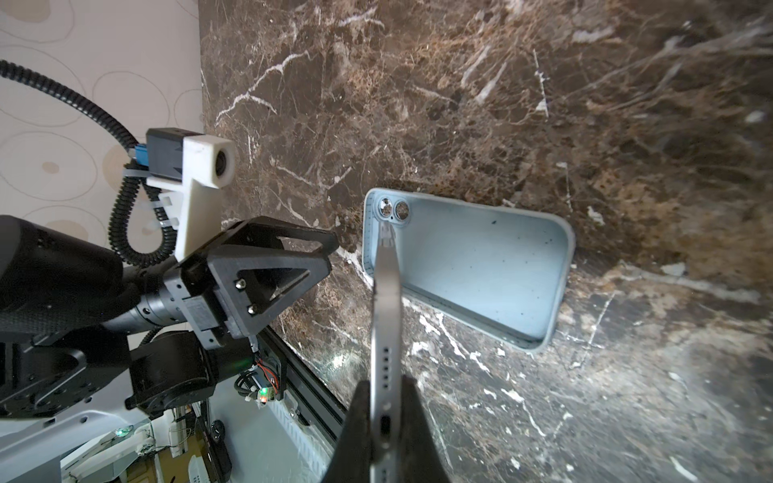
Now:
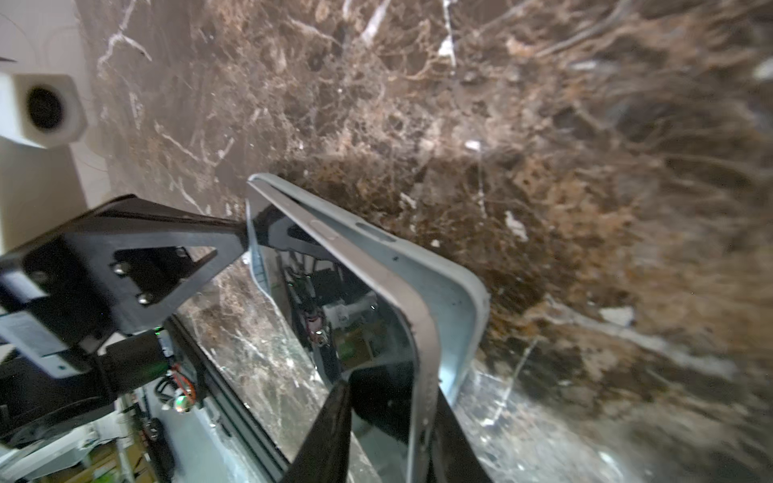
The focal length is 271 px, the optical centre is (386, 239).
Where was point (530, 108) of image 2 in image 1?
[603, 141]
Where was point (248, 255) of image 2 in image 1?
[355, 254]
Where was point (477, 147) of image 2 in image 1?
[565, 166]
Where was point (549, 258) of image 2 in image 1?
[621, 235]
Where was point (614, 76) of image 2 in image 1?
[659, 122]
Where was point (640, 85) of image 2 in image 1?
[677, 127]
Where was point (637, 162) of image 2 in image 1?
[679, 170]
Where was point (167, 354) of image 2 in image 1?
[253, 350]
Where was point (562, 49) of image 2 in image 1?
[624, 107]
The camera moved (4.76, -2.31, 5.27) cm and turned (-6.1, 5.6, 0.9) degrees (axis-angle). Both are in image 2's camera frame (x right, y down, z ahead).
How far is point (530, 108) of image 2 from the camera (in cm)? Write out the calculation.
In image 1: (603, 141)
Lens distortion: small
Without the rotation = (603, 141) rotated by (6.1, -5.6, -0.9) degrees = (569, 112)
Disparity in x = 569 - 530 = 39 px
Pixels from centre = 569 - 386 = 183 px
Depth = (focal length * move right - pixels from centre * move ahead) / disparity = (271 * 4.76 - 183 * 5.27) / 39 = (1289.96 - 964.41) / 39 = 325.55 / 39 = 8.3 cm
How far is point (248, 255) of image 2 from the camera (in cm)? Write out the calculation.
In image 1: (355, 254)
Lens distortion: small
Without the rotation = (355, 254) rotated by (6.1, -5.6, -0.9) degrees = (328, 226)
Disparity in x = 328 - 248 = 80 px
Pixels from centre = 328 - 386 = -58 px
Depth = (focal length * move right - pixels from centre * move ahead) / disparity = (271 * 4.76 - (-58) * 5.27) / 80 = (1289.96 - (-305.66)) / 80 = 1595.62 / 80 = 19.9 cm
